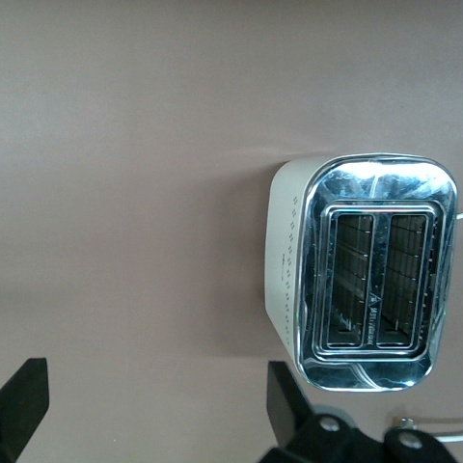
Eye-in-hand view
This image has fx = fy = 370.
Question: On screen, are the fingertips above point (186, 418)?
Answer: yes

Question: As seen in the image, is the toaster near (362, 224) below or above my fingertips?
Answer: above

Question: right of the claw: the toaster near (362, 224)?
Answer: yes

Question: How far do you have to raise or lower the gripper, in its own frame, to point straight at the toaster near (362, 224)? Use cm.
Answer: 4.4 up

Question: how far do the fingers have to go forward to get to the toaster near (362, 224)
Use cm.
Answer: 21.2

